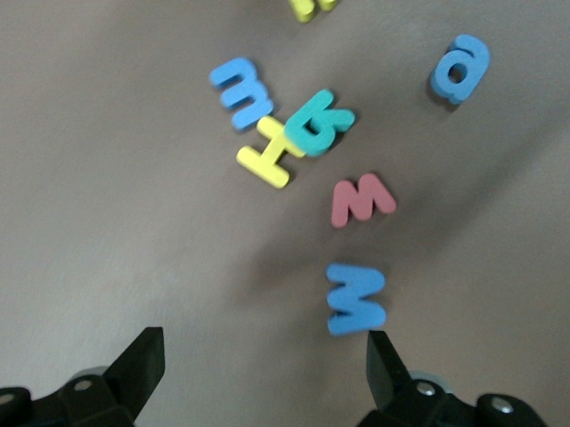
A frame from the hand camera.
To stop the yellow letter at (268, 151) from being pushed sideways into the blue letter at (355, 300), which side of the yellow letter at (268, 151) should a stopper go on, right or left, as the camera sees it?
right
Is it wrong to say that the yellow letter at (268, 151) sits left of the red letter at (362, 200) from the camera's point of view?
no
